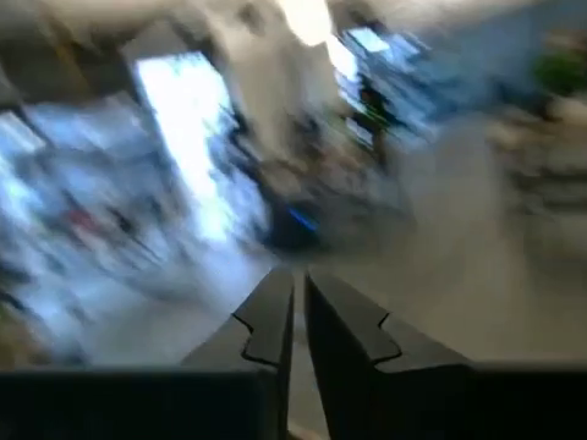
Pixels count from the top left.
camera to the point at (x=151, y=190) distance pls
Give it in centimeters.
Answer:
375.4
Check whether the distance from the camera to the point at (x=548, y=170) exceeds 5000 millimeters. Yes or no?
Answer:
No
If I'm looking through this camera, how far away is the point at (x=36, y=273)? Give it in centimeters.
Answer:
334.6
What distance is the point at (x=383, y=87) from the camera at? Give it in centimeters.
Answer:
379.0
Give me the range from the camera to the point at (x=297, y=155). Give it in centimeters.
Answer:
390.6
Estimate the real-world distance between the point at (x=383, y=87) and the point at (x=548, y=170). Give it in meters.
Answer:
1.761
